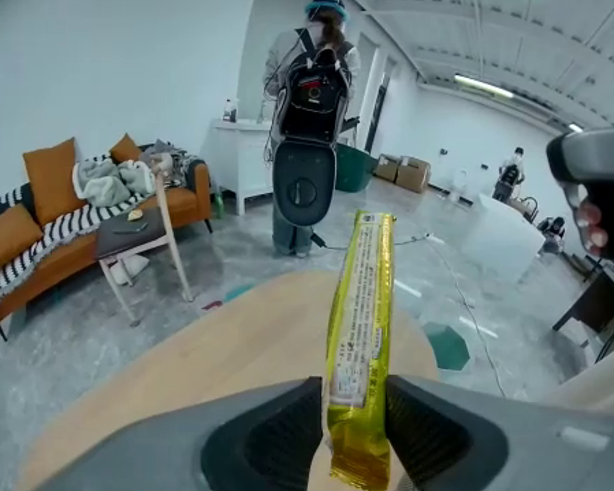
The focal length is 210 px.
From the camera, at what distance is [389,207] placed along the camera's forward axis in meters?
2.763

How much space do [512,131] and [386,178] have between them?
11.133 feet

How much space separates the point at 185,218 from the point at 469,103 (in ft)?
20.191

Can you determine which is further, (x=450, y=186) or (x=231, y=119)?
(x=450, y=186)

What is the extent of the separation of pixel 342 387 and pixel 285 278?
1.655 feet

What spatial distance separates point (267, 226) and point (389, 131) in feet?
13.855

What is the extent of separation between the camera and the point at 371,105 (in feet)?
11.428

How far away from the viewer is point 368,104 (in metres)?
3.482

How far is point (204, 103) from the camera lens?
65.94 inches

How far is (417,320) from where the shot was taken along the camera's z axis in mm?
1037

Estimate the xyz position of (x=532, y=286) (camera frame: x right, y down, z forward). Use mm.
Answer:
(2534, 390, 1459)

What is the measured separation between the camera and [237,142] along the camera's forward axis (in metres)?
1.670

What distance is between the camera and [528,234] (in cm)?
132.4

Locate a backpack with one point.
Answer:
[313,84]

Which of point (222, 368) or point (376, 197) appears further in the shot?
point (376, 197)

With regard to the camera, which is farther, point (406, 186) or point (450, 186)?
point (450, 186)

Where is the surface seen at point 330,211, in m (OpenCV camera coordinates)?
(0.253, -0.386, 2.313)

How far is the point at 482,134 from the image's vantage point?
3683mm
